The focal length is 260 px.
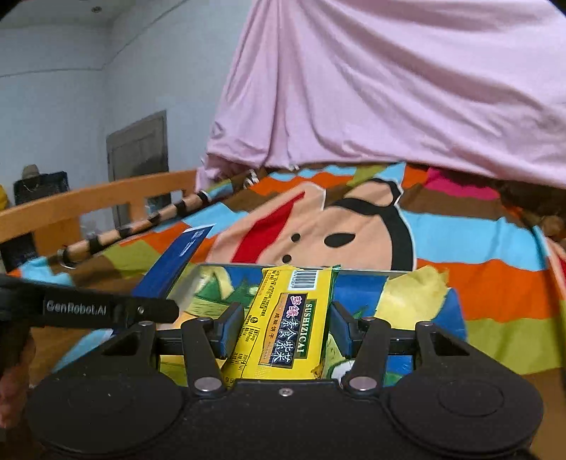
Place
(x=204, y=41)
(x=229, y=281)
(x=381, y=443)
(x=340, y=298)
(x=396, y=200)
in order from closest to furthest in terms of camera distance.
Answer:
(x=381, y=443) → (x=340, y=298) → (x=229, y=281) → (x=396, y=200) → (x=204, y=41)

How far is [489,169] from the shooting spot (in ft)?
1.189

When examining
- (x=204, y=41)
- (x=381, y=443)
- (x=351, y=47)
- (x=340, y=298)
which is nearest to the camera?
(x=381, y=443)

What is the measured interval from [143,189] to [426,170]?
641mm

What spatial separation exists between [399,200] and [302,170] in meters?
0.250

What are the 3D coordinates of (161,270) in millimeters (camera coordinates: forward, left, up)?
(203, 104, -22)

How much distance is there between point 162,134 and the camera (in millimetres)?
1296

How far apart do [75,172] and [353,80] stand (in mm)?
2208

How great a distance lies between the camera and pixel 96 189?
46.6 cm

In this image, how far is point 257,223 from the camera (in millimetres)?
425

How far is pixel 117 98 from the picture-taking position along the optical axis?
1.484 m

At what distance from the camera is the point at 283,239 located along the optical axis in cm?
40.2

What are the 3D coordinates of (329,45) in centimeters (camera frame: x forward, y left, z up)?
(60.7, -12.6, 58.1)

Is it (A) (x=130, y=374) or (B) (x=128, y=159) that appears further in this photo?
(B) (x=128, y=159)

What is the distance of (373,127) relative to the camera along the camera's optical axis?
532 millimetres

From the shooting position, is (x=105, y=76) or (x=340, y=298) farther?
(x=105, y=76)

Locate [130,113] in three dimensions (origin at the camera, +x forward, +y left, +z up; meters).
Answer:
(1.428, 1.073, 0.904)

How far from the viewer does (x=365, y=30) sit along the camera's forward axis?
48.8 centimetres

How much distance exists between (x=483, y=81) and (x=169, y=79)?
4.772 ft

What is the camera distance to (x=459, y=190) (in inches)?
15.44

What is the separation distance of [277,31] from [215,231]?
2.518ft

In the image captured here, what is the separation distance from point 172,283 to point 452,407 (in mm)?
198

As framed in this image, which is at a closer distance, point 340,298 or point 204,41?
point 340,298
